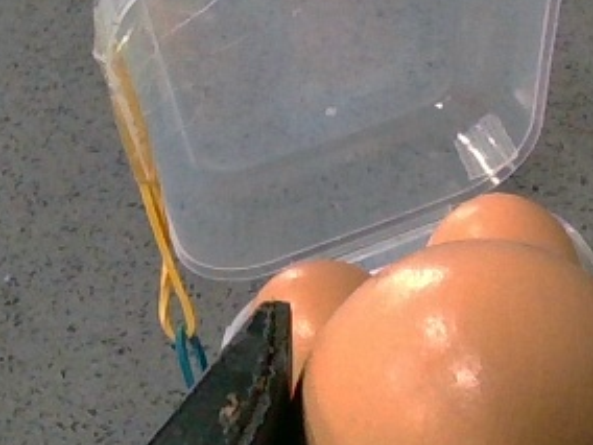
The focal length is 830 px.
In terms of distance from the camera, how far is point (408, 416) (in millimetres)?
83

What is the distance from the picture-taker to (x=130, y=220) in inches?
12.10

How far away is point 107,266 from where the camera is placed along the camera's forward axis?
29.4cm

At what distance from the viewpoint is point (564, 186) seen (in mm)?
294

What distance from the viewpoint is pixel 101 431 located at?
0.823 feet

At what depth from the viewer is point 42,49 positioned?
38.9 cm

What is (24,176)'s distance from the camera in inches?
13.01

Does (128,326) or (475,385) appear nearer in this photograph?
(475,385)

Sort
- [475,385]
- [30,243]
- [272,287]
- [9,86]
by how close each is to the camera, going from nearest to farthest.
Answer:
[475,385]
[272,287]
[30,243]
[9,86]

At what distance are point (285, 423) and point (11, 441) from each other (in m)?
0.19

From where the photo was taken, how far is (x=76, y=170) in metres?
0.33

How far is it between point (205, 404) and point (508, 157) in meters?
0.18

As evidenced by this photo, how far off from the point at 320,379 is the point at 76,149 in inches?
10.49

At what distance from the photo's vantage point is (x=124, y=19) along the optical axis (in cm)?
16.1

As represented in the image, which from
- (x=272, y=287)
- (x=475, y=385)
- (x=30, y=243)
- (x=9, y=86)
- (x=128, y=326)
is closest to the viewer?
(x=475, y=385)

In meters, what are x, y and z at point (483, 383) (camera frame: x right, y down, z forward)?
(0.018, 0.016, 0.081)

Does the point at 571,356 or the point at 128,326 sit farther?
the point at 128,326

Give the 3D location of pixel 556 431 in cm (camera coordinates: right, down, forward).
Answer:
(2.5, 2.0, 8.0)

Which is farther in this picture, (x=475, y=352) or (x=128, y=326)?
(x=128, y=326)

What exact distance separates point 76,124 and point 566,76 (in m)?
0.20

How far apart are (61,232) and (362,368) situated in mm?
238

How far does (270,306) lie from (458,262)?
21 millimetres

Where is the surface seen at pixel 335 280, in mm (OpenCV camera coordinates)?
(9, 13, 198)
